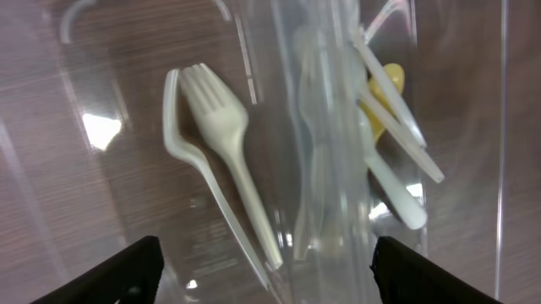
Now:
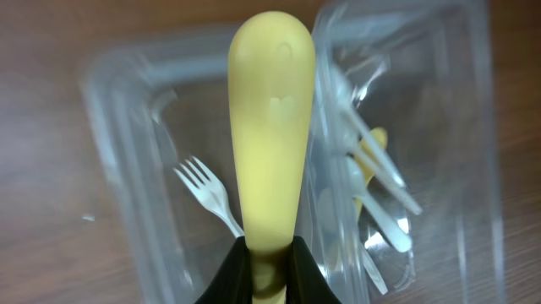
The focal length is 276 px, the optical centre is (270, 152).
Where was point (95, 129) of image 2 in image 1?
out of view
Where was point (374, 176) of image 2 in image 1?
[385, 131]
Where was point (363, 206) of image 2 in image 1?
[369, 170]
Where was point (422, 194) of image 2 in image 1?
[445, 157]
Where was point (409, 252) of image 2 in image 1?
[422, 228]
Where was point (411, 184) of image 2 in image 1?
[432, 143]
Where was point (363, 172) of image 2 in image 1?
[370, 124]
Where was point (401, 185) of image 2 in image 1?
[419, 142]
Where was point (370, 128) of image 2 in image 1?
[382, 64]
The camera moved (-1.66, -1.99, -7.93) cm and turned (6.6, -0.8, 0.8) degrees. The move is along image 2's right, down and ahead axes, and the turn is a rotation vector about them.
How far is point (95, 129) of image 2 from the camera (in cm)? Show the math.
Match in image 1: out of view, so can't triangulate
Depth ~ 24.0 cm
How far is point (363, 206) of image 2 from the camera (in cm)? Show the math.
Match in image 1: (369, 170)
Lens distortion: small
With the camera's turn undone = (369, 170) rotated by (-6.6, 0.8, -0.8) degrees = (375, 201)
Parallax in x = 375 - 363 = 12 px
Pixels from centre = 375 - 270 = 105 px
Depth = (focal length * move right - pixels from centre * move ahead) / parallax = (276 * (-1.66) - 105 * (-7.93)) / 12 = (-458.16 - (-832.65)) / 12 = 374.49 / 12 = 31.2 cm
